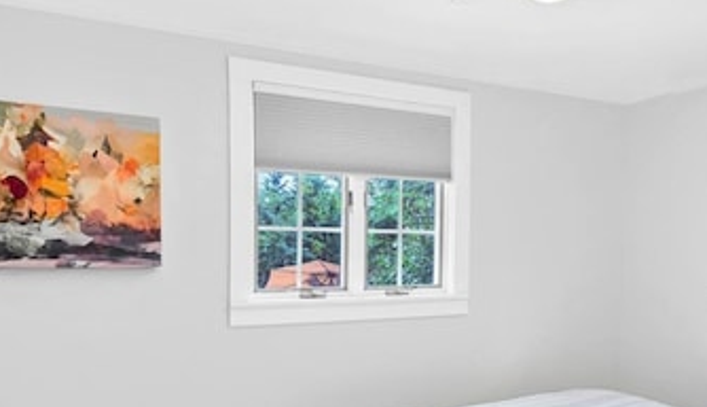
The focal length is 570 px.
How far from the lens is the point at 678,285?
3.36 m

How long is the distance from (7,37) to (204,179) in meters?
0.93

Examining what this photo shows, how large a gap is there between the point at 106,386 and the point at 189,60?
1457mm

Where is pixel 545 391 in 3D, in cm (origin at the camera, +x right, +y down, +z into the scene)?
(114, 113, 338)

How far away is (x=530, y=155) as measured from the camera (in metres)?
3.45

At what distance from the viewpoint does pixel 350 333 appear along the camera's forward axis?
2.85 metres

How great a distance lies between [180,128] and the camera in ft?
8.30

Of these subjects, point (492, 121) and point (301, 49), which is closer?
point (301, 49)

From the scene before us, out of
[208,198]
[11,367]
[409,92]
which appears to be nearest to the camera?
[11,367]

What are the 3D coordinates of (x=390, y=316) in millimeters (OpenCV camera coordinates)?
(188, 596, 2952)

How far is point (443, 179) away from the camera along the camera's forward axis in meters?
3.19

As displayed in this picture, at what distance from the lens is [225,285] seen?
2588 mm

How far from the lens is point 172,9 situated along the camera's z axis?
7.98 ft

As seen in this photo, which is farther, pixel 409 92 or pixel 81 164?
pixel 409 92

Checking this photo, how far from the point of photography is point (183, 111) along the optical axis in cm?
254

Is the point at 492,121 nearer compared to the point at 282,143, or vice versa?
the point at 282,143

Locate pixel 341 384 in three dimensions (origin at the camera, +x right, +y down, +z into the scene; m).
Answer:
(-0.06, 0.91, 2.80)

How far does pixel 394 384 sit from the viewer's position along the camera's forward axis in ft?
9.64

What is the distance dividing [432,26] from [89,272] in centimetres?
184

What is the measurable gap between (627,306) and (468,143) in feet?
5.01

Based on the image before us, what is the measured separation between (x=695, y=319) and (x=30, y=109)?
3.50m

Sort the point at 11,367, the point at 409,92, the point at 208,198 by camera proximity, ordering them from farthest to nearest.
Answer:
the point at 409,92
the point at 208,198
the point at 11,367

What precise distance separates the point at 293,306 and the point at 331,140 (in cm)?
85
